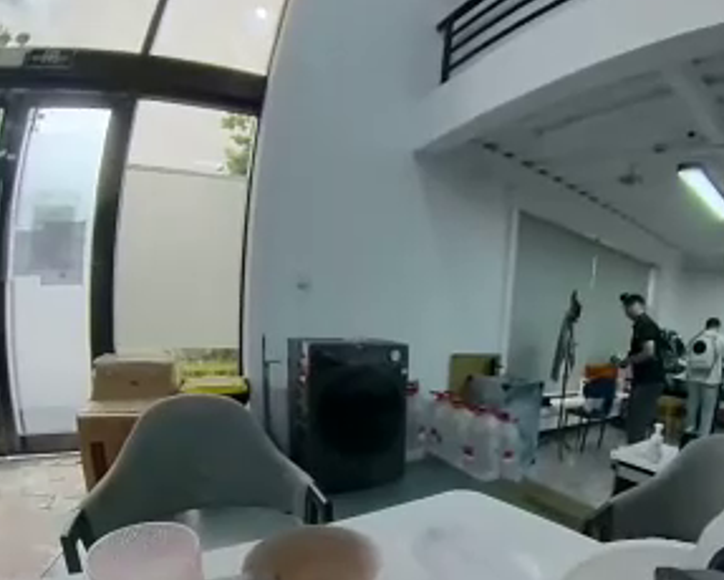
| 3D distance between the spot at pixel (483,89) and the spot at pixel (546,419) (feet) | 11.2 |
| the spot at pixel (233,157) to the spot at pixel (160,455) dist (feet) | 9.6 |
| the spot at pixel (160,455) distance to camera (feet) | 2.8 |
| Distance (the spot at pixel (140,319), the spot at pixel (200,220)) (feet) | 2.9 |
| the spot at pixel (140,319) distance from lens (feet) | 9.7 |
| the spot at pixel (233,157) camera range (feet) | 10.9 |
